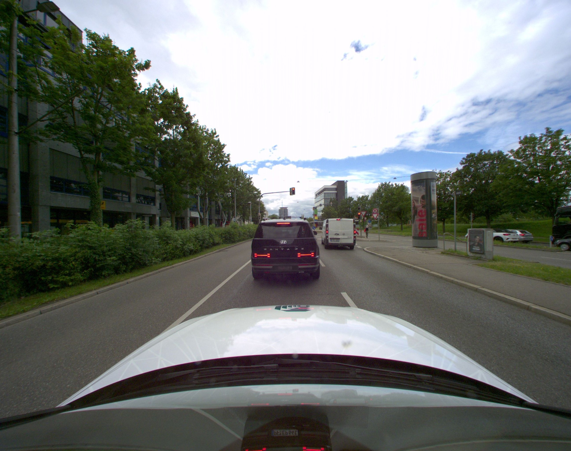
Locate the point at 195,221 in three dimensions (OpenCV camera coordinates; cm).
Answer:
(-1559, -49, 3563)

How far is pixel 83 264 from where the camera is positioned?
19.5 ft

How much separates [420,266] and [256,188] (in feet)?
181

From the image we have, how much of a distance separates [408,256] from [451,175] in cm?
3346

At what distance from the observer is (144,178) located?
22.6m

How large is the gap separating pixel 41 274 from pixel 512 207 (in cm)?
4400

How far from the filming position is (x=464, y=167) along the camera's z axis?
33529 millimetres

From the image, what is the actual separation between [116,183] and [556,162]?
43.7m

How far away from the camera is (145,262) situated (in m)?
8.01

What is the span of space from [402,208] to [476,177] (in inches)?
491

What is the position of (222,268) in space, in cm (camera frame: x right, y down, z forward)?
(-256, 166, 812)

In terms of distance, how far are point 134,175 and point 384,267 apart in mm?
15786

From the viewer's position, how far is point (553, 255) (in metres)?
14.6

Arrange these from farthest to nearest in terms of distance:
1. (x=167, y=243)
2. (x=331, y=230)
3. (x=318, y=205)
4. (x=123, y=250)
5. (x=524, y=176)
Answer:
(x=318, y=205), (x=524, y=176), (x=331, y=230), (x=167, y=243), (x=123, y=250)

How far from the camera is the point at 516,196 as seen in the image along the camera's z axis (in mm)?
26002

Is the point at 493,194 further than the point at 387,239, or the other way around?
the point at 493,194

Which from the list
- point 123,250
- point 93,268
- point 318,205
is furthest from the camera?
point 318,205

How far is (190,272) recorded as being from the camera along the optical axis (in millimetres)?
7445

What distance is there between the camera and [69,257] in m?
5.43

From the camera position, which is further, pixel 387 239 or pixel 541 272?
pixel 387 239

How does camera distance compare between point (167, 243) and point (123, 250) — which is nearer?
point (123, 250)

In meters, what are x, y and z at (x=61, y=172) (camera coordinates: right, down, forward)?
(-15.43, -3.45, 14.46)

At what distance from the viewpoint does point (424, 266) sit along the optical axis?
7.19 meters
